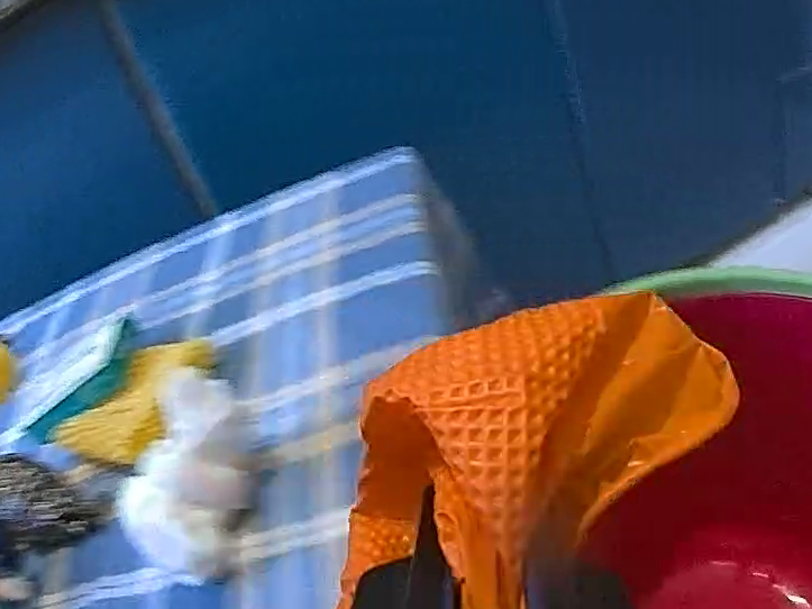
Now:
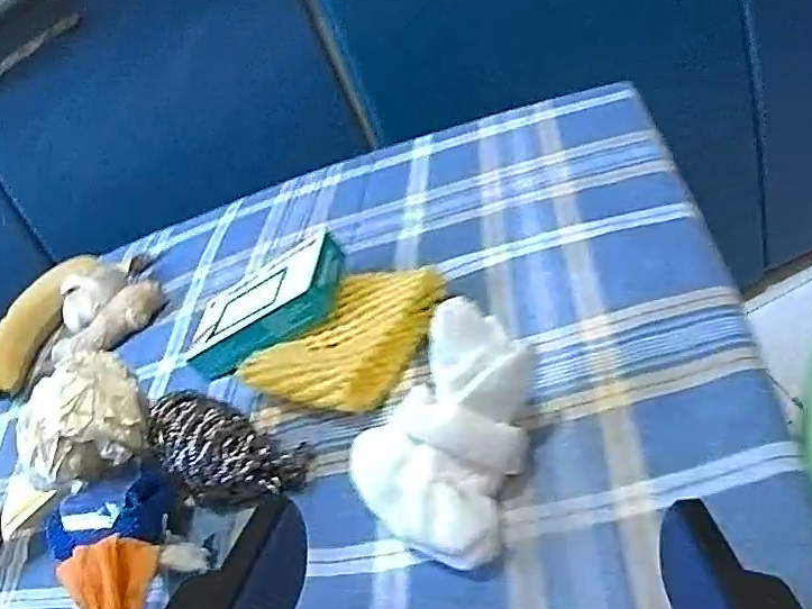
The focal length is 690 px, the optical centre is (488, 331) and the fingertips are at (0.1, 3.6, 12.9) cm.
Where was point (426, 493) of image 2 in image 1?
[165, 527]
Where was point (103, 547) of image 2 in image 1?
out of view
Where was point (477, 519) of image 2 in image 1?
[203, 546]
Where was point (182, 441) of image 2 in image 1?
[9, 494]
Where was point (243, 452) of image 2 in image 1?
[55, 501]
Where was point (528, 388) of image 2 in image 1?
[249, 437]
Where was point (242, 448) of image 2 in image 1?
[54, 499]
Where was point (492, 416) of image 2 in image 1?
[215, 462]
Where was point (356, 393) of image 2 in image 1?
[134, 449]
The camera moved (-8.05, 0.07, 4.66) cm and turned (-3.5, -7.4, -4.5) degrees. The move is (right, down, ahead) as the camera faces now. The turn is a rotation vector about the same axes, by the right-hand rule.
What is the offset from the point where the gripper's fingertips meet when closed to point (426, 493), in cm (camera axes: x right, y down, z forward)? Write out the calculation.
Same point in image 1: (165, 527)
Lens distortion: too large to triangulate
Depth by eye ≈ 21.5 cm
Right of the camera ≈ -2.0 cm
Down from the camera ≈ 5.2 cm
Offset = (right, down, depth) - fingertips = (-2.0, 5.2, 21.5) - (0.1, 3.6, 12.9) = (-2.1, 1.6, 8.6) cm
If I closed now, would that point be between the fingertips? no
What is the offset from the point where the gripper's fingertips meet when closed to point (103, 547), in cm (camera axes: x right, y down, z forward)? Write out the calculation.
Same point in image 1: out of view, so can't triangulate
Depth by eye ≈ 22.0 cm
Right of the camera ≈ -14.4 cm
Down from the camera ≈ 8.1 cm
Offset = (right, down, depth) - fingertips = (-14.4, 8.1, 22.0) - (0.1, 3.6, 12.9) = (-14.5, 4.5, 9.1) cm
If I closed now, would that point be between the fingertips? no
